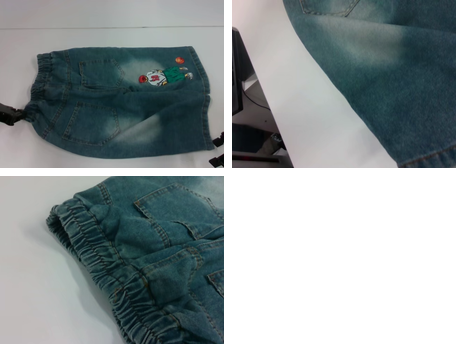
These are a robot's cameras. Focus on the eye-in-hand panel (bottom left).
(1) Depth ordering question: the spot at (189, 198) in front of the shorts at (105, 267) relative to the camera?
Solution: nope
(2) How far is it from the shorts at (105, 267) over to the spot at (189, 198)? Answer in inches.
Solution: Best guess: 8.2 inches.
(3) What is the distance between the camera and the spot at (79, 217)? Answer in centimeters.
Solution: 24.0 centimeters.
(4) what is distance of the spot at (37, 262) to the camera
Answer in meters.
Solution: It's about 0.234 meters away.
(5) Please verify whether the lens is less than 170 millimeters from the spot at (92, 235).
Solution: nope
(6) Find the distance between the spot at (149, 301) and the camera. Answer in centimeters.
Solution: I'd say 21.0 centimeters.
